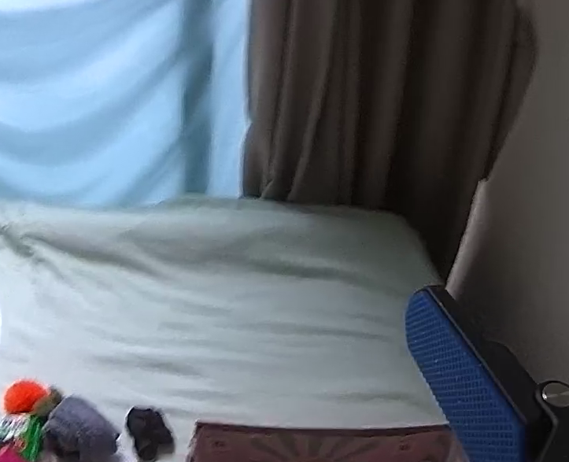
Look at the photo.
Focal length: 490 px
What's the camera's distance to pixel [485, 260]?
100.7 cm
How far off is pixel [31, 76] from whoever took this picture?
100.0 cm
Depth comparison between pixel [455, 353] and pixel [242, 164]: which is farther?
pixel [242, 164]
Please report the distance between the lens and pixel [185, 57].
103.5 cm
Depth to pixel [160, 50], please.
101.7 cm
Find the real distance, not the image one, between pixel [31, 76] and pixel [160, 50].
33.1 cm
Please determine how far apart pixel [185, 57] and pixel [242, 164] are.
28.8 cm
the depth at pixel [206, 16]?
98.8 cm
